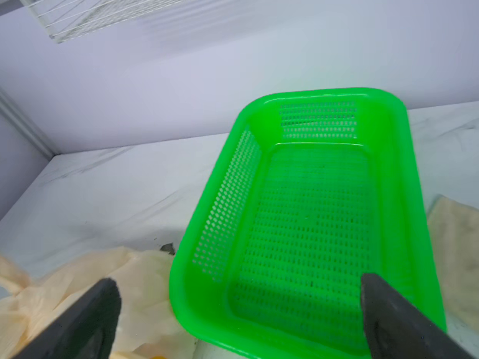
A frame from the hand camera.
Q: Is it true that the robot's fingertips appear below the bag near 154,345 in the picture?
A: no
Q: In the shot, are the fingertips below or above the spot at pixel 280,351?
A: above
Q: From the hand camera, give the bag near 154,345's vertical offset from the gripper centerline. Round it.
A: down: 21 cm
